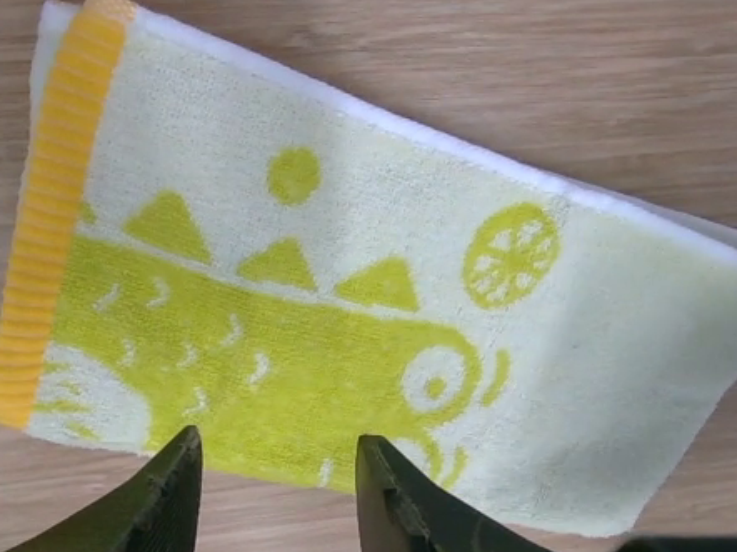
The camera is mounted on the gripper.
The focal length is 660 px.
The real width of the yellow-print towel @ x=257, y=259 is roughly 11.9 cm.
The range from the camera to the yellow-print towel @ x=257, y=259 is 18.7 cm.
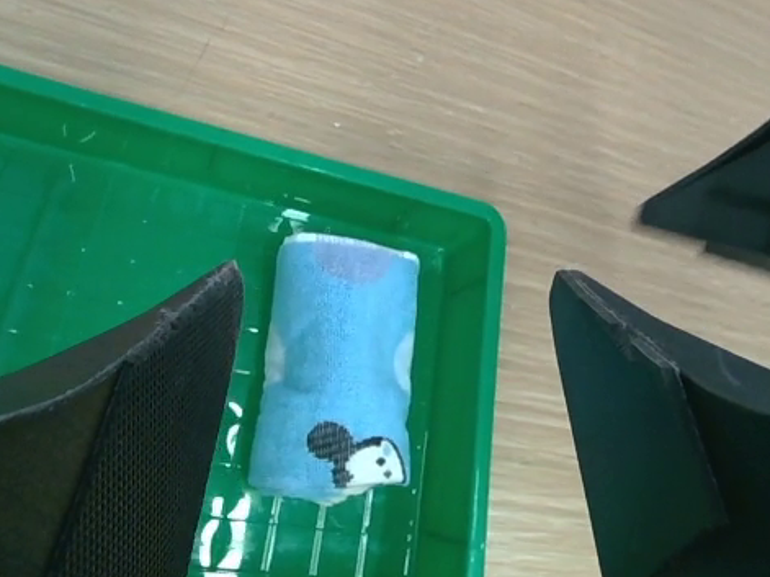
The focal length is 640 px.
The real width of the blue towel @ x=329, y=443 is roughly 8.4 cm.
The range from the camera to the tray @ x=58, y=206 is 37.1 cm.
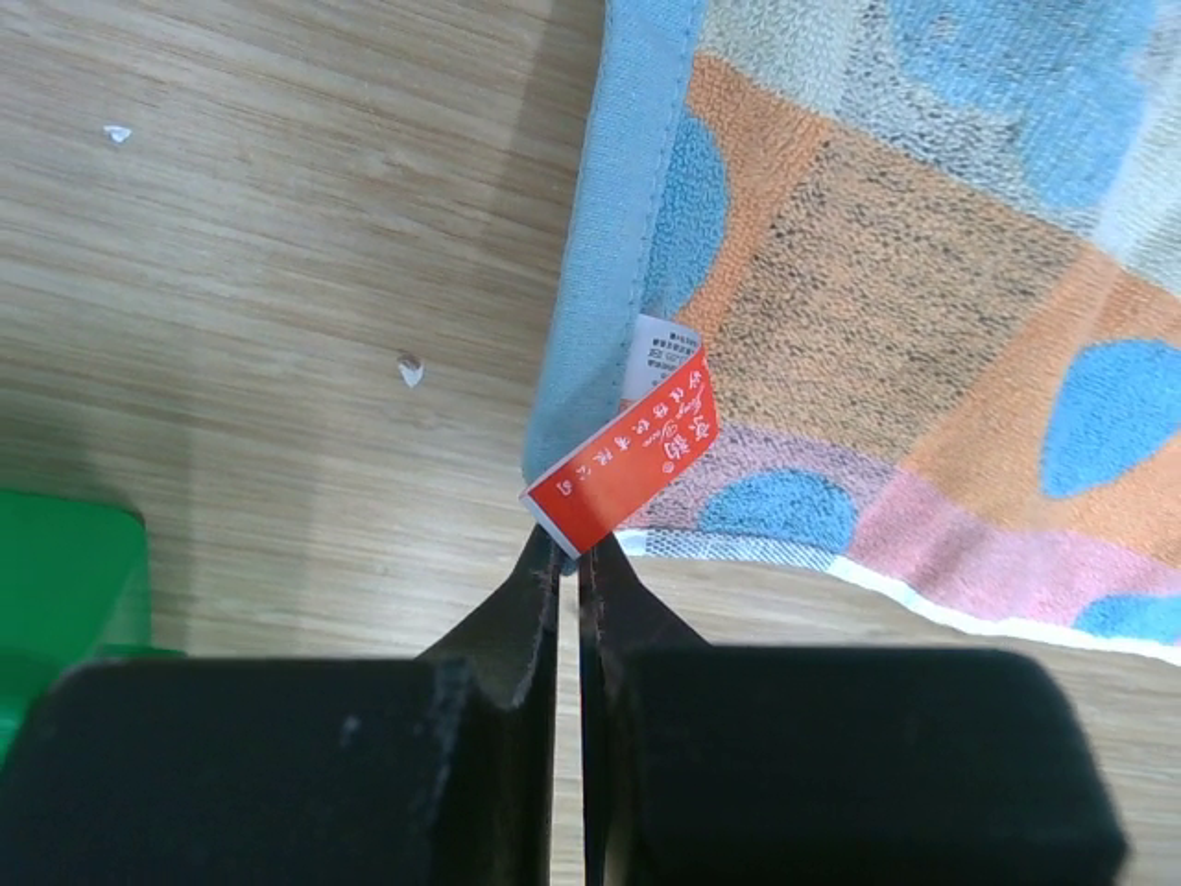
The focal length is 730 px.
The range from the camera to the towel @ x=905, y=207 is 13.9 cm.
